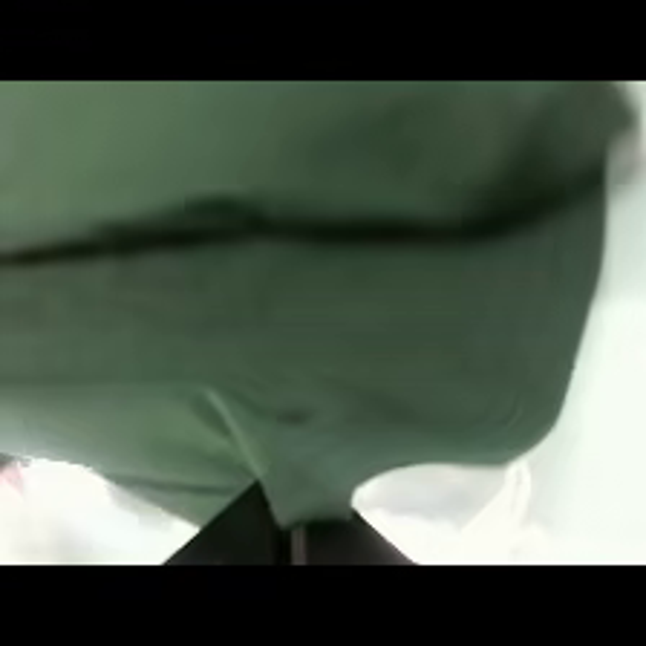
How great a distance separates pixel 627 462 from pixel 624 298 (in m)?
0.052

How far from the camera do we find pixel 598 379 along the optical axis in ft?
0.659

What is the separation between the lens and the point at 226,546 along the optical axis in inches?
5.41

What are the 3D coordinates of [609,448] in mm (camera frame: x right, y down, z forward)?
(102, 28, 206)

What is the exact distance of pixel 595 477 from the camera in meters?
0.213

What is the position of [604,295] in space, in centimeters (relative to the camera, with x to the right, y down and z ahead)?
(9.4, -1.8, 19.2)

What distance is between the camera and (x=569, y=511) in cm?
22.4

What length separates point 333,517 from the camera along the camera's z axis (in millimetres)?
155

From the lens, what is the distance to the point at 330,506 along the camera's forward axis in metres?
0.168

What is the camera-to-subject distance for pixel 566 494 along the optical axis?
223 millimetres

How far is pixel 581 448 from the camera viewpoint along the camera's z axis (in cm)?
21.3

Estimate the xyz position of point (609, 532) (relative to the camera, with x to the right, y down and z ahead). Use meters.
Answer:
(0.107, 0.056, 0.215)

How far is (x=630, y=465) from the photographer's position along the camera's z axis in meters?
0.203
